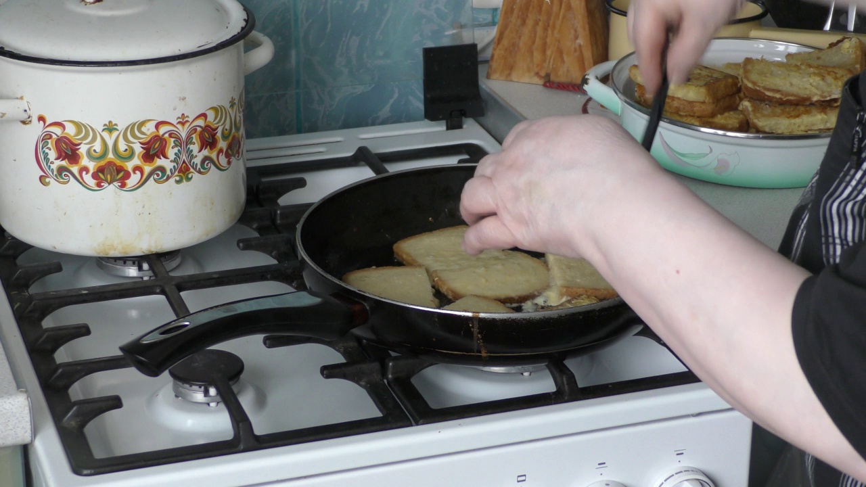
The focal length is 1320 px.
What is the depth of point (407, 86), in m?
1.461
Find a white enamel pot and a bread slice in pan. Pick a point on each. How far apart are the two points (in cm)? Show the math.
White enamel pot: pixel (713, 142), depth ≈ 123.6 cm
Bread slice in pan: pixel (473, 268), depth ≈ 116.8 cm
Gap across the image ≈ 25.4 cm
Depth gap = 123.6 - 116.8 = 6.8 cm
Straight-line distance = √(gap across the image² + depth gap²) = √(25.4² + 6.8²) = 26.3 cm
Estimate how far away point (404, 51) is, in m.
1.443
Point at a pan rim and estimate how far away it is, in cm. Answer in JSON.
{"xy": [415, 306], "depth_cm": 95.8}
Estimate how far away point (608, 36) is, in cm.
150.1
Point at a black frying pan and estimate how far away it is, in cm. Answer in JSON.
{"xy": [384, 320], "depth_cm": 97.6}
